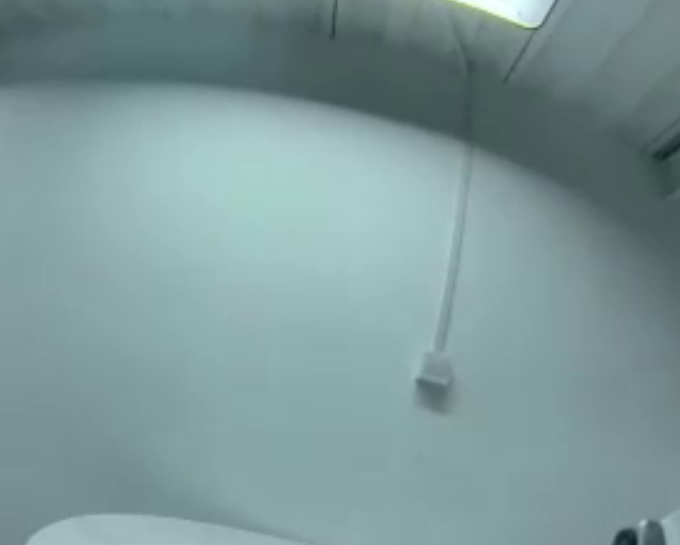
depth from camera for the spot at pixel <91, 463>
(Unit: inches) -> 34.2 inches
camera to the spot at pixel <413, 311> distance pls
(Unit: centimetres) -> 112.6 centimetres
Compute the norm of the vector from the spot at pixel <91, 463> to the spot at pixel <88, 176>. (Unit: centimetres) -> 98.8 centimetres
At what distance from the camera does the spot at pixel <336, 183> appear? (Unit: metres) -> 1.264 metres
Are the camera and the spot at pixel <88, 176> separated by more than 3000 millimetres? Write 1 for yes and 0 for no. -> 0
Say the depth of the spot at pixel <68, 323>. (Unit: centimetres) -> 102.2 centimetres
